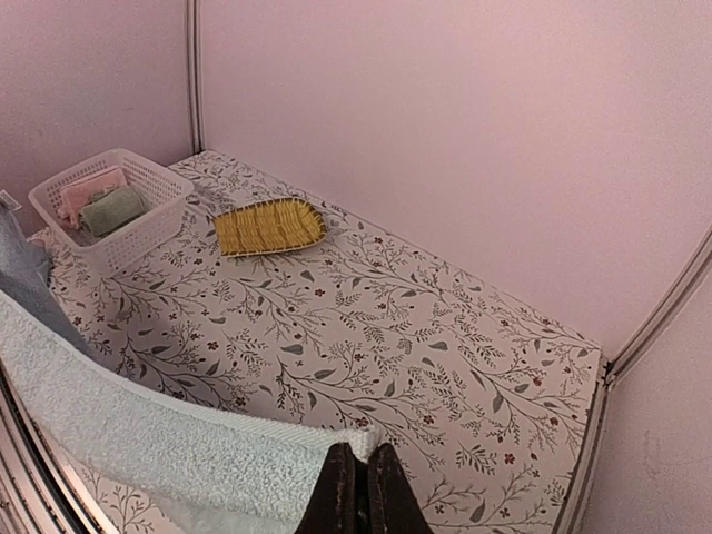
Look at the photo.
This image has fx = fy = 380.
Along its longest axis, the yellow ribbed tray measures 20.7 cm.
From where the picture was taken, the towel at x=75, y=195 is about 65.4 cm away.
